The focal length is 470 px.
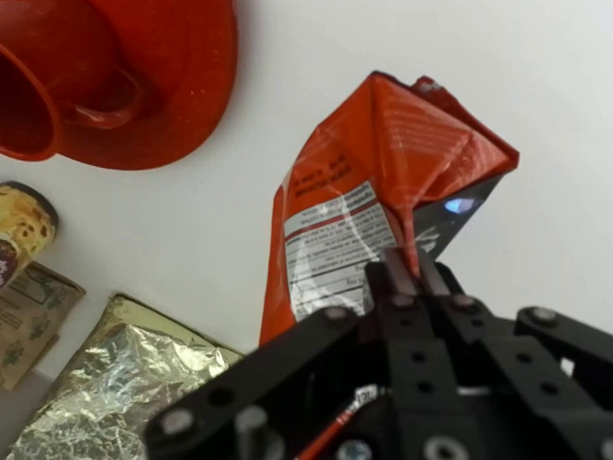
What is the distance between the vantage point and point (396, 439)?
3.18 inches

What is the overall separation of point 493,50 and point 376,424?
226 millimetres

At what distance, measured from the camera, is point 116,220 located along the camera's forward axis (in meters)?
0.447

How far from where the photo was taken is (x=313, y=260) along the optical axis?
0.562ft

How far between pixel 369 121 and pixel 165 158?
8.83 inches

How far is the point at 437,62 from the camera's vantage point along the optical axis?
0.261 metres

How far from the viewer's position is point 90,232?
47.4cm

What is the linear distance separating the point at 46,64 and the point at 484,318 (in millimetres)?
267

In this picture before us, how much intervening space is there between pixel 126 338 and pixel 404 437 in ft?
1.566

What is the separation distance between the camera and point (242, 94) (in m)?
0.314

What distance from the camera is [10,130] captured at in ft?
1.010

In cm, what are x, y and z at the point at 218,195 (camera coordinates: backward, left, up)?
(-38.3, 7.1, 2.8)

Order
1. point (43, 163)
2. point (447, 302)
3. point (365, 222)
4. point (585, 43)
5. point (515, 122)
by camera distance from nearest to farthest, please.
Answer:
1. point (447, 302)
2. point (365, 222)
3. point (585, 43)
4. point (515, 122)
5. point (43, 163)

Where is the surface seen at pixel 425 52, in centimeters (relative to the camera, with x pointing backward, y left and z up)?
(-26.0, -6.6, 9.9)

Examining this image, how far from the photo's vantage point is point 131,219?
0.440m

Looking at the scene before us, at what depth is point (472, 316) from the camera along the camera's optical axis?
0.123 m

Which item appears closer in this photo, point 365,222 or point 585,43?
point 365,222

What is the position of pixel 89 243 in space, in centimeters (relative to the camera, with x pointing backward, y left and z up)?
(-48.6, 22.2, -1.3)

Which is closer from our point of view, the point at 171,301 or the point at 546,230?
the point at 546,230

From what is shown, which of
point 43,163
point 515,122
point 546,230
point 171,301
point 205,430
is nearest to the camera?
point 205,430

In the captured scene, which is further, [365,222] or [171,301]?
[171,301]

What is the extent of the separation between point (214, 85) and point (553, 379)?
26.5 centimetres

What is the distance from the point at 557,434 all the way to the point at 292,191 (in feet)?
0.408
